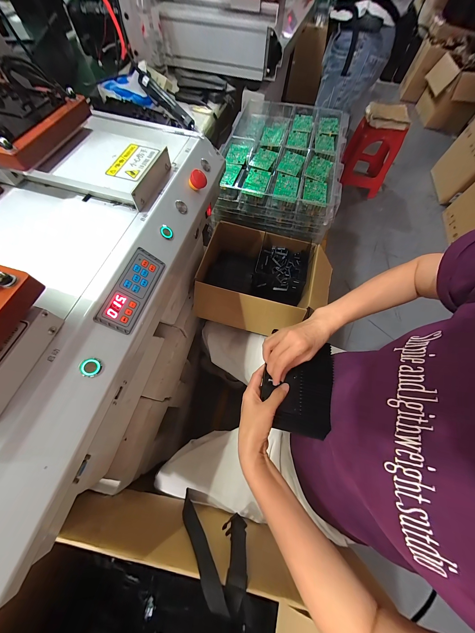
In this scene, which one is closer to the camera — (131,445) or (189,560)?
(189,560)

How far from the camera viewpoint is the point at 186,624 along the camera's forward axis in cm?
48.5

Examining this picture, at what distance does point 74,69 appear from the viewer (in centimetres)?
75.8

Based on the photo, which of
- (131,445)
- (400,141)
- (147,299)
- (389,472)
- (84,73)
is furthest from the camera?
(400,141)

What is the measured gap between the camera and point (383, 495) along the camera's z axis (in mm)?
194

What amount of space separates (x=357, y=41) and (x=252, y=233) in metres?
0.776

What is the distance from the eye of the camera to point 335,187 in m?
0.573

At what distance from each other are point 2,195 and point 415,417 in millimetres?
592

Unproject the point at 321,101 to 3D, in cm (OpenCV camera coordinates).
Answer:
(34.7, -88.6, 87.1)

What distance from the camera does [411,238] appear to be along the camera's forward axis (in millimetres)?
1467

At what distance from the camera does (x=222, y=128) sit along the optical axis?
0.728 meters

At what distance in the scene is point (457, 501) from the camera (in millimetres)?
155

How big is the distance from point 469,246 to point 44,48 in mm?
1305

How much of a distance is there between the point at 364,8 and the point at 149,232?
1.059 m

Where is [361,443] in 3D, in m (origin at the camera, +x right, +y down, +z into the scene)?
(0.136, 0.140, 0.233)

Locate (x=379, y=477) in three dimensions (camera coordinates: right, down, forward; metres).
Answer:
(0.135, 0.153, 0.201)

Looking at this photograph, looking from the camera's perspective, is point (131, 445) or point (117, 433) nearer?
point (117, 433)

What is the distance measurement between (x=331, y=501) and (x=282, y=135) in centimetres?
94.7

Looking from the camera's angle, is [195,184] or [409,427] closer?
[409,427]

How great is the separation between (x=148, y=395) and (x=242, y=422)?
1.021 feet

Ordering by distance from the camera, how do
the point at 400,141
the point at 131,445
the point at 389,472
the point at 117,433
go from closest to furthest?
1. the point at 389,472
2. the point at 117,433
3. the point at 131,445
4. the point at 400,141

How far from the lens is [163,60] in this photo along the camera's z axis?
736 mm

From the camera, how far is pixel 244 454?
30.6cm
